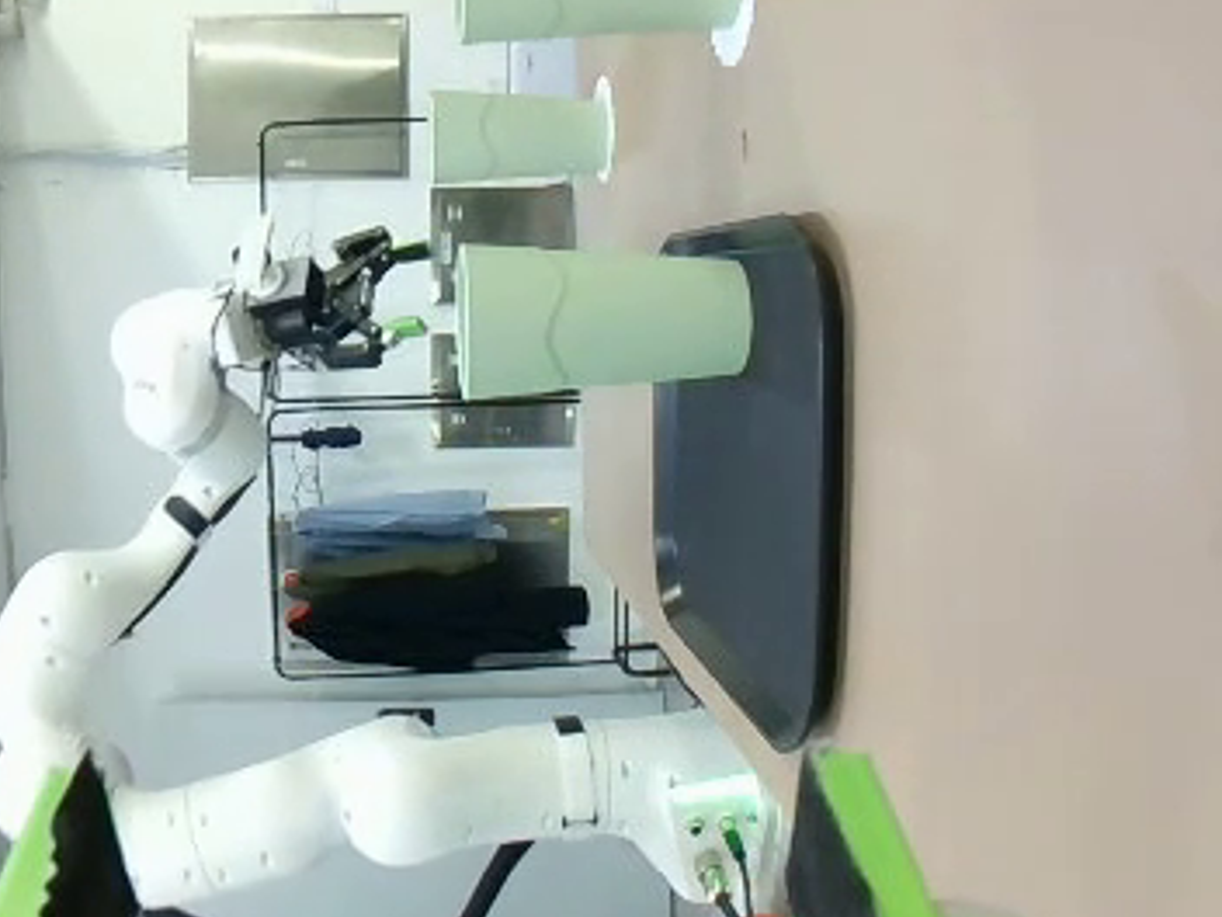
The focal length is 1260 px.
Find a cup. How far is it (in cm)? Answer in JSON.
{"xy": [557, 321], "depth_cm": 65.9}
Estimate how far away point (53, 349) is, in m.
4.360
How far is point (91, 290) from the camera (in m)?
4.335
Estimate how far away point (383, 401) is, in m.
4.345
